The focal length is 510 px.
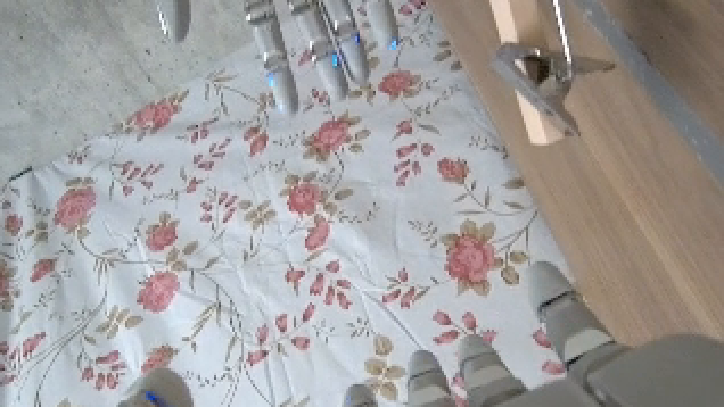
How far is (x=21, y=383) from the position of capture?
24.97 inches

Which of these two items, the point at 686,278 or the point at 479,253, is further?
the point at 479,253

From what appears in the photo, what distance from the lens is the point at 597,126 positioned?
0.371m

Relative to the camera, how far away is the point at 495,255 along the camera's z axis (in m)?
0.565

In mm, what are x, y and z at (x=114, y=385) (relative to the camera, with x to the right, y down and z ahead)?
(-309, 210, 602)

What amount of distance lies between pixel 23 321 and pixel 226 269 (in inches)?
12.52

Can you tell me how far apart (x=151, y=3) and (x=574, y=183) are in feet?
2.644

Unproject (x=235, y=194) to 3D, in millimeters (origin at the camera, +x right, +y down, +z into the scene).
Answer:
(-184, -8, 744)

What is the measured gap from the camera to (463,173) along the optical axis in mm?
644

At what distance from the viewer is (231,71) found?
3.033ft

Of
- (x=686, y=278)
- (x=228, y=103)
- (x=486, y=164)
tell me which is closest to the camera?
(x=686, y=278)

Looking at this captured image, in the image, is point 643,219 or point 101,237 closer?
point 643,219

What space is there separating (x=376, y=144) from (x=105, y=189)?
18.20 inches

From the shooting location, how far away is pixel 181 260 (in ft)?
2.291

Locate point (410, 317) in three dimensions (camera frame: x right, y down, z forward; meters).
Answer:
(0.054, 0.118, 0.551)

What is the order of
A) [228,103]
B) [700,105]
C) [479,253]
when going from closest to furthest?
[700,105], [479,253], [228,103]

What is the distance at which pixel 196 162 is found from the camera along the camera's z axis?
813mm

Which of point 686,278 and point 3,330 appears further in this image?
point 3,330

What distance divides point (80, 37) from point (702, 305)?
101.4cm

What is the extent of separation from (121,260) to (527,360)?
1.883 feet

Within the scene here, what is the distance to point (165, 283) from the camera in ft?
2.235

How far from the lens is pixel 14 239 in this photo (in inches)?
32.69

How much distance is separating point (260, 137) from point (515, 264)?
434 mm
